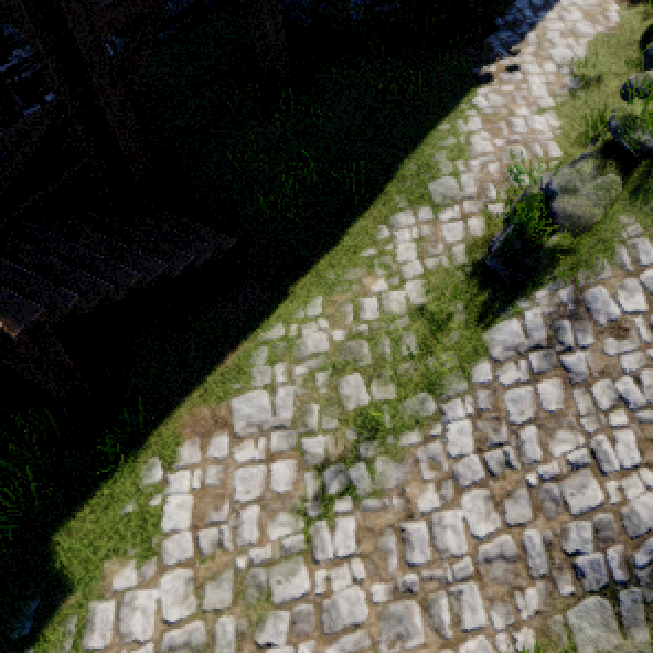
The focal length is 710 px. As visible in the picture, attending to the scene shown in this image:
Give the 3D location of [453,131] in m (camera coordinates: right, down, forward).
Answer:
(1.93, -2.96, 10.24)

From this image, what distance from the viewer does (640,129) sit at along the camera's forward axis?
8.26 m

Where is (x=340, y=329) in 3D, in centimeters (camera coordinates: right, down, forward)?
(22, -1, 852)

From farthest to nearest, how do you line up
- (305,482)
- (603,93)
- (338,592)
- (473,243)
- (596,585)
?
(603,93), (473,243), (305,482), (338,592), (596,585)

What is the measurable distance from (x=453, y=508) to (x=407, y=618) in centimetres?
99

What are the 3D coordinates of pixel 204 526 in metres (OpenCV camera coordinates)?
(-1.06, 1.79, 7.47)

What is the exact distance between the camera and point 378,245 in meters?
9.35

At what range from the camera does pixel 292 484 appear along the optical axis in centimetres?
755

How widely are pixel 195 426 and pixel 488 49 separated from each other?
7.93 m

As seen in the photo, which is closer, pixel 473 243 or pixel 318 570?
pixel 318 570

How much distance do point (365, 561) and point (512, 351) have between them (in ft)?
8.09

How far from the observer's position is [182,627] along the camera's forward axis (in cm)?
702

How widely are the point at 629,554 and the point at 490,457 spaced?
150 cm

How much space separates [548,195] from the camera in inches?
331

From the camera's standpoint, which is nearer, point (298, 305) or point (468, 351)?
point (468, 351)

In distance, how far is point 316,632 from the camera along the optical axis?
6829 millimetres

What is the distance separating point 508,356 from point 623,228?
6.74 ft

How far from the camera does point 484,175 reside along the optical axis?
377 inches

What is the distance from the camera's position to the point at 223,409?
8128 mm

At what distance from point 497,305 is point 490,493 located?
2.17m

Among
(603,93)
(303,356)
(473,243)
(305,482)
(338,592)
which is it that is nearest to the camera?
(338,592)

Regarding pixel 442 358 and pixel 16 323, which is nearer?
pixel 16 323

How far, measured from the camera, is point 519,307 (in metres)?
7.80
